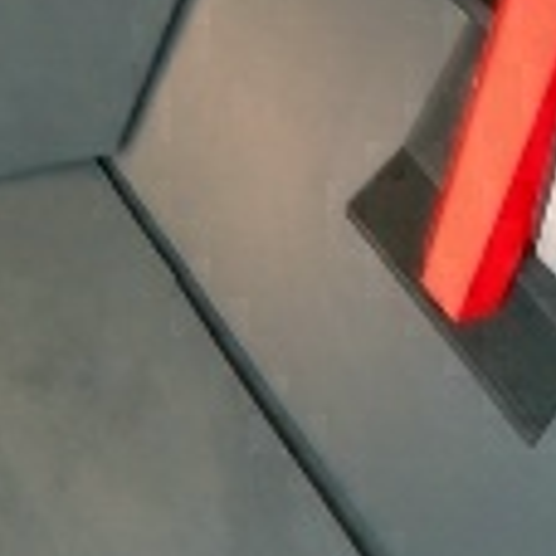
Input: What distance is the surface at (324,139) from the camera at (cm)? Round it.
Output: Approximately 41 cm
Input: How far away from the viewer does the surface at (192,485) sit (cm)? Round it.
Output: Approximately 44 cm
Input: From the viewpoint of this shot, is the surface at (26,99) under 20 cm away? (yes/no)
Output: No
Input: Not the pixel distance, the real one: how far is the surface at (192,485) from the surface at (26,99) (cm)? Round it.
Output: Approximately 21 cm
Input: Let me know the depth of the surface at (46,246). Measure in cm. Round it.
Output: Approximately 50 cm
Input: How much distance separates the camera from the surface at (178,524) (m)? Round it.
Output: Approximately 0.44 m
